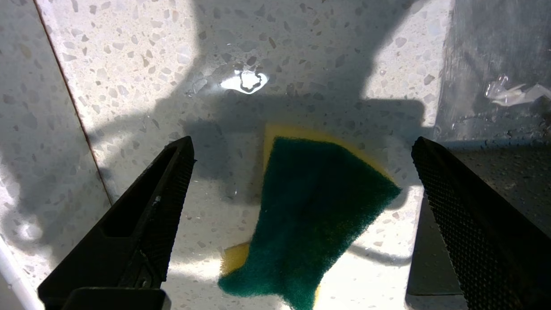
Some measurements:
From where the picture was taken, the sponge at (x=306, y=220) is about 0.13 m away.
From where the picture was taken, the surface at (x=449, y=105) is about 0.33 m away.
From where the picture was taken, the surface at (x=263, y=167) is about 0.14 m away.
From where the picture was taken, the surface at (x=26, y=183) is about 0.11 m away.
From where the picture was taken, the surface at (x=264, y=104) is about 0.13 m away.
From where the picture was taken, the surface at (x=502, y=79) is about 0.32 m away.
